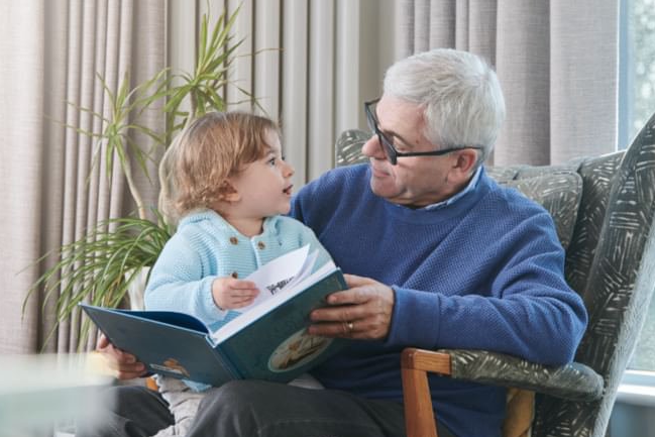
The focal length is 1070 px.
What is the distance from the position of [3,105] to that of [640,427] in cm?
191

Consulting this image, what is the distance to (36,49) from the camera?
301cm

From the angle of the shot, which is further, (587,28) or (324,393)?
(587,28)

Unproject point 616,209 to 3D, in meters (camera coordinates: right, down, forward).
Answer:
(0.52, -0.02, 1.92)

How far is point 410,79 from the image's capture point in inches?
75.8

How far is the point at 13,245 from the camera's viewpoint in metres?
3.01

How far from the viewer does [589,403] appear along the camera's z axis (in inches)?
71.8

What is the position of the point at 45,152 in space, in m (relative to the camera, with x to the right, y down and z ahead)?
(-0.82, -0.19, 3.11)

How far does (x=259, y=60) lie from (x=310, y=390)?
6.27 ft

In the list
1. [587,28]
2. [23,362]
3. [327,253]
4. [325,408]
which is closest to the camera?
[23,362]

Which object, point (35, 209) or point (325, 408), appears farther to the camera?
point (35, 209)

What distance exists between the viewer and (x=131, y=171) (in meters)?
3.18

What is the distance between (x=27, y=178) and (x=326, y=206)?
4.26ft

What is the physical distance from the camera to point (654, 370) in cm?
277

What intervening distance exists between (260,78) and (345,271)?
5.05ft

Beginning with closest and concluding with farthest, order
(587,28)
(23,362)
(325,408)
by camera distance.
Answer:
(23,362) → (325,408) → (587,28)

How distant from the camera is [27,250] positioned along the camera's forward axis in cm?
300

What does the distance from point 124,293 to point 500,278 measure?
4.35 feet

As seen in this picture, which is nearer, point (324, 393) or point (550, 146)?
point (324, 393)

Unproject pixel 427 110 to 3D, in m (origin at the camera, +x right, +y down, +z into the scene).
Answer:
(0.18, -0.19, 1.92)

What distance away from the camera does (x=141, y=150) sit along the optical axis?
313 cm

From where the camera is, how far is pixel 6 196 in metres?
3.00

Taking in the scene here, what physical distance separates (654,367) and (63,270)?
1.66m
